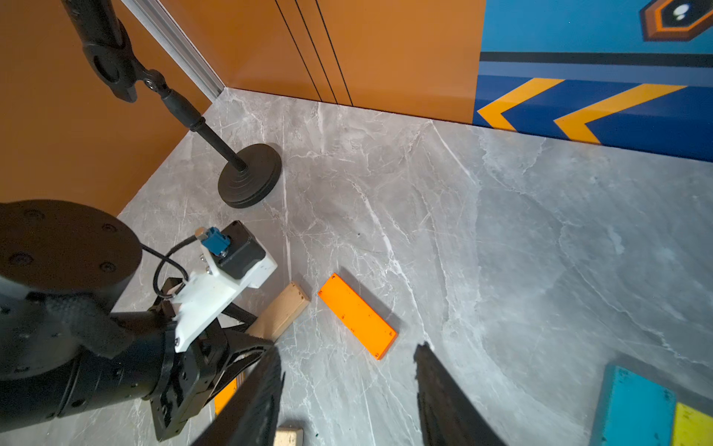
[request] In the photo, does the blue block seen at column 637, row 404 appear to the left of the hand? (Y/N)
[reply] N
[request] Estimate the distance between the fingertips and the orange block seen at column 360, row 318.
[reply] 15.9 cm
[request] Does the TCP fall short of the blue block seen at column 637, row 404 after 7 cm along its heading? (Y/N)
[reply] N
[request] How much higher or lower than the tool line is the blue block seen at column 637, row 404, as seen by the wrist camera?
[reply] down by 9.0 cm
